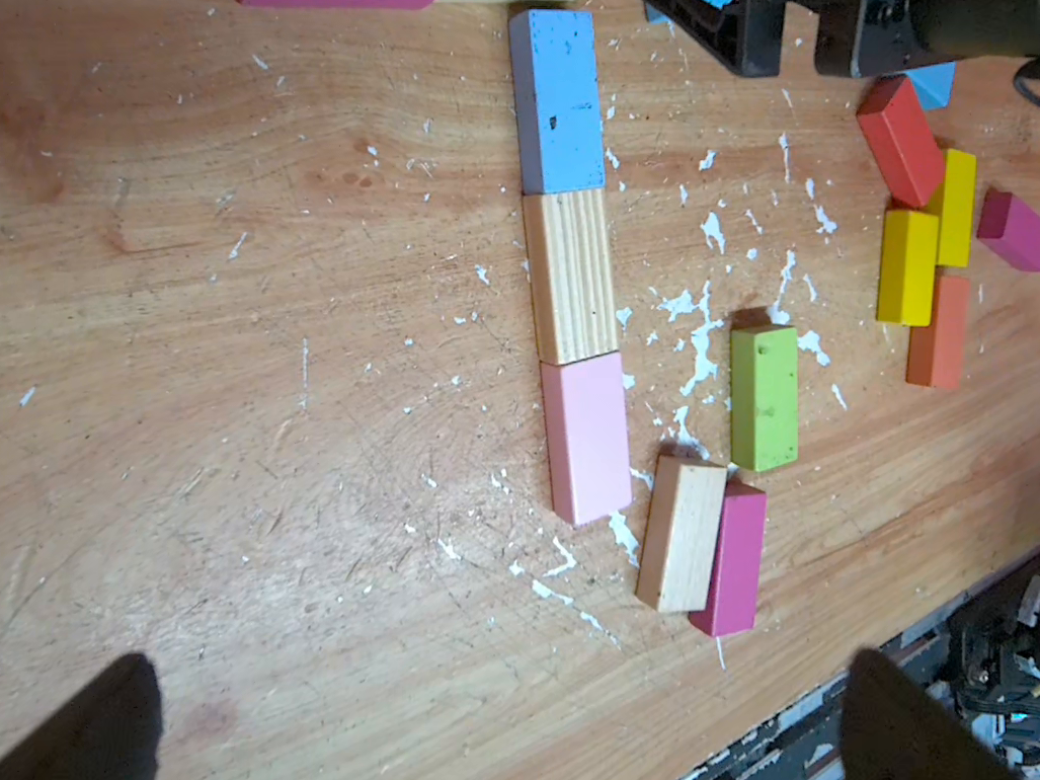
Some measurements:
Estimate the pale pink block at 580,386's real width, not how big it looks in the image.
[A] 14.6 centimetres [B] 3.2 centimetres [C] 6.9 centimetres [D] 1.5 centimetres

B

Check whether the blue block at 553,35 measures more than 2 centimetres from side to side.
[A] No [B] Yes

B

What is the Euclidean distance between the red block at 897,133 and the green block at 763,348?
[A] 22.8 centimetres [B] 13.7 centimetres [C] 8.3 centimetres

B

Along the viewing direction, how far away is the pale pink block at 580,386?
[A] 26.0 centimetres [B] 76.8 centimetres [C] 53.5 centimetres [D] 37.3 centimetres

A

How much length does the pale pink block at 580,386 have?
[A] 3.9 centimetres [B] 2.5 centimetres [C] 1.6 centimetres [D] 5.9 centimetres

D

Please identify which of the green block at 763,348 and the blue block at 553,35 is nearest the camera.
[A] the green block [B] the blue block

B

